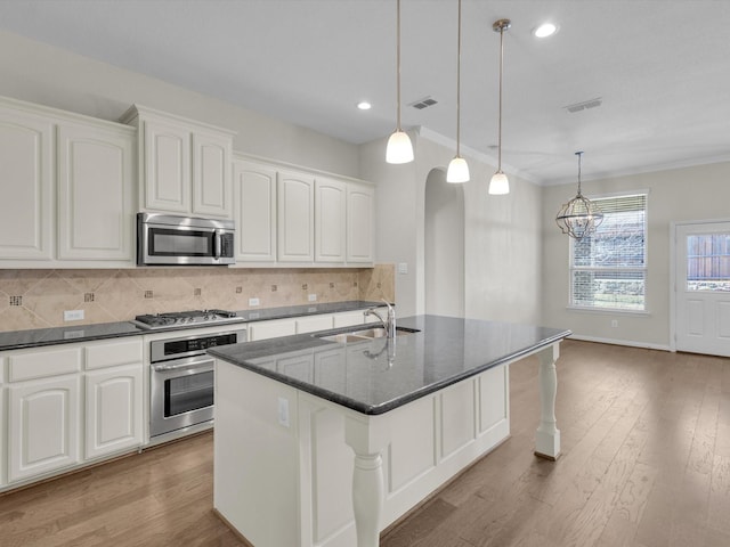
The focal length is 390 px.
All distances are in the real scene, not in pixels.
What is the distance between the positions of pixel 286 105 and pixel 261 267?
160 centimetres

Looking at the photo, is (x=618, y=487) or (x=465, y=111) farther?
(x=465, y=111)

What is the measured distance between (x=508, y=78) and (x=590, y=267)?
4.82 m

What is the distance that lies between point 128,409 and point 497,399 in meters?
2.62

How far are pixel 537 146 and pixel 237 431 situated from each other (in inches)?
196

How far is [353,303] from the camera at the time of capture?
4621mm

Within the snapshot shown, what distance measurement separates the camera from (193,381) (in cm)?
294

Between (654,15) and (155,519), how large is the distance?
412 centimetres

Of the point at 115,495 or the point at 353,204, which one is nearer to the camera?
the point at 115,495

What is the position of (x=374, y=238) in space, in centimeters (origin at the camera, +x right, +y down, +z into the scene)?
(12, -43, 476)

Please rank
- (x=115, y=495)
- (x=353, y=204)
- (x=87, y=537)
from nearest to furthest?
(x=87, y=537) → (x=115, y=495) → (x=353, y=204)

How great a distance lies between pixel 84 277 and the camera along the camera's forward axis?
2898 mm

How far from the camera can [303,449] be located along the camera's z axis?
157 centimetres

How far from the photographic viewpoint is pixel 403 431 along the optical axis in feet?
6.77

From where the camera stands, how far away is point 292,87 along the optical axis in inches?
134

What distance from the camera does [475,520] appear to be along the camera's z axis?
6.83 ft

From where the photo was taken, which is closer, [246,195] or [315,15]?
[315,15]

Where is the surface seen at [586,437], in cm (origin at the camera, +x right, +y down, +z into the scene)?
(175, 129, 306)

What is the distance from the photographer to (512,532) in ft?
6.50

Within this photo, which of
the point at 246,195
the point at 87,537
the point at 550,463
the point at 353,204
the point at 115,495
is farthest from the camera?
the point at 353,204

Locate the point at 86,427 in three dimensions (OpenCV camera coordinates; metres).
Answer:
(-1.78, 0.99, 2.48)

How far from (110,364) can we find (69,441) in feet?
1.64

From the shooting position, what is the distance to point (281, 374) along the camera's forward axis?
5.08ft
